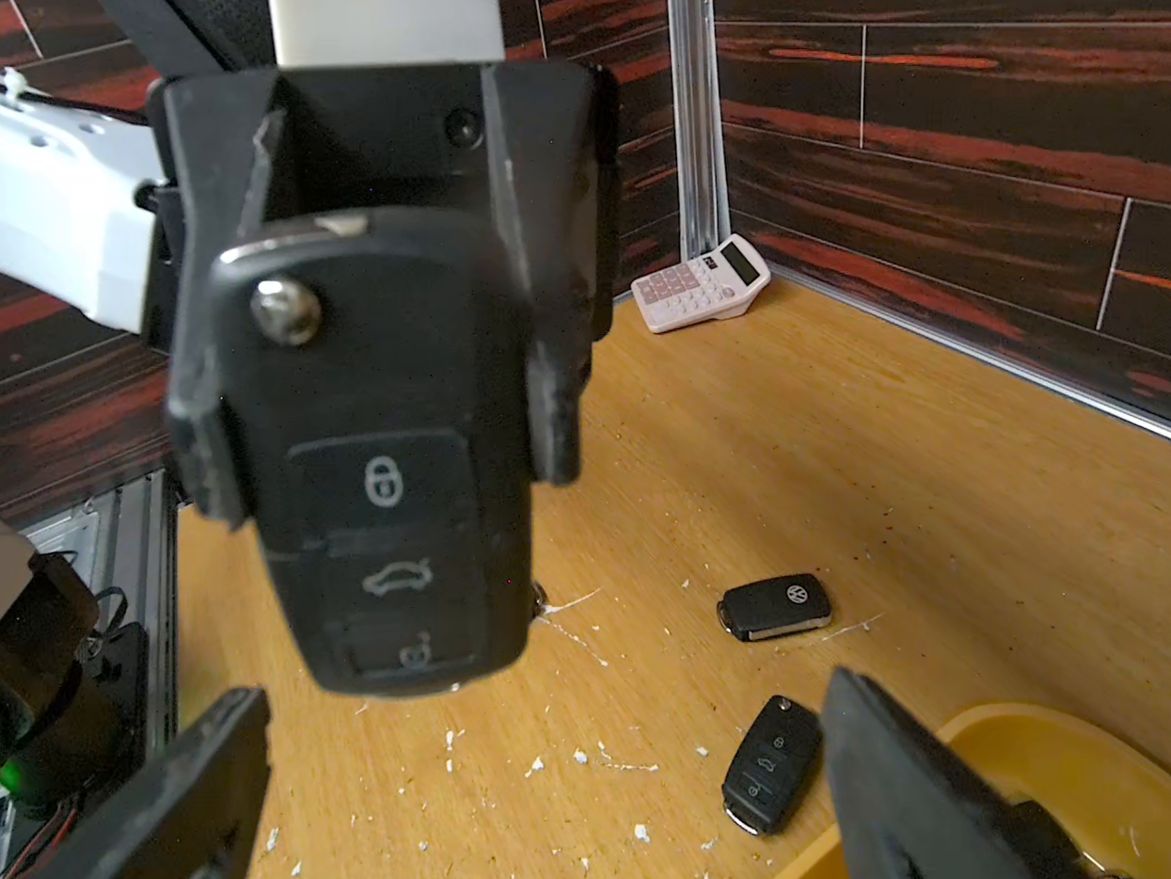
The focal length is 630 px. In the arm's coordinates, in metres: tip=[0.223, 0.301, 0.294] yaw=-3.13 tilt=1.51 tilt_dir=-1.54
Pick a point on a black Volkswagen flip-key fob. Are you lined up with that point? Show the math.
Black Volkswagen flip-key fob: at (390, 540)
Spot straight below the gripper: (536, 715)
Error right in the image ≈ -0.011 m
Error up in the image ≈ -0.002 m
Image right, in the arm's axes = (cos(yaw), sin(yaw)) = (cos(-3.13), sin(-3.13)) = (-1.000, -0.012)
Image up, in the arm's axes = (-sin(yaw), cos(yaw)) = (0.012, -1.000)
Move = error right * image right + error up * image up = -0.011 * (-1.000, -0.012) + (-0.002) * (0.012, -1.000) = (0.011, 0.002) m
New position = tip + move = (0.223, 0.301) + (0.011, 0.002) = (0.234, 0.303) m
Length of the move = sqrt(0.011^2 + 0.002^2) = 0.011 m
Lined up (within 0.02 m)? 0.011 < 0.02, so yes
